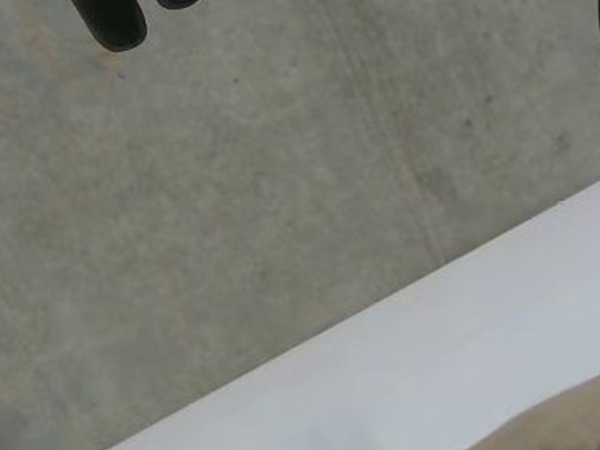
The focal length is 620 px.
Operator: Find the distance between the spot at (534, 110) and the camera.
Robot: About 763 mm
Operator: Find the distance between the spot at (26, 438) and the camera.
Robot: About 750 mm
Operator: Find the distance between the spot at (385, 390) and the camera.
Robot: About 622 mm
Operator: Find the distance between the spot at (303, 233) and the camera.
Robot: About 749 mm
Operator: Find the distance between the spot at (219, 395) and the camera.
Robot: About 761 mm
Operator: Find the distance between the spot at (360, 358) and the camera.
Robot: About 690 mm
